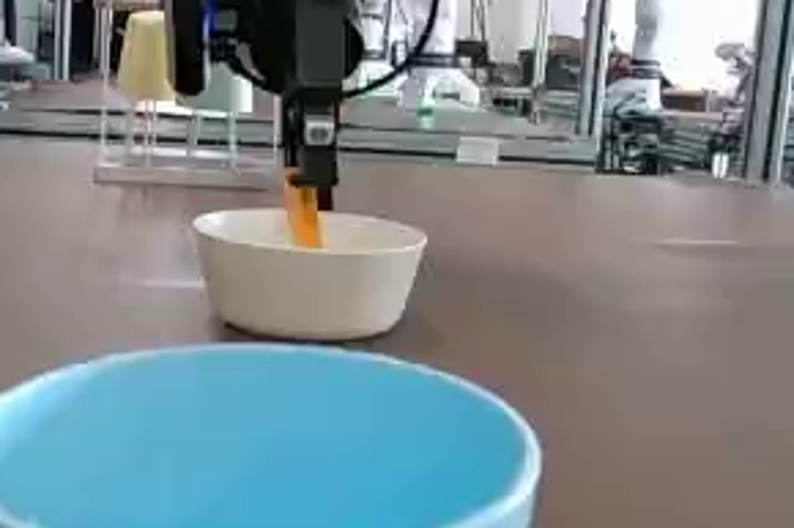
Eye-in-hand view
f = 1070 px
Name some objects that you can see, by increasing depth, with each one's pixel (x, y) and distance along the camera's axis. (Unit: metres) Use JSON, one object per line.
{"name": "white bowl", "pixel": [258, 280], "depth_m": 0.497}
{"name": "yellow spatula", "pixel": [302, 212], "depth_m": 0.561}

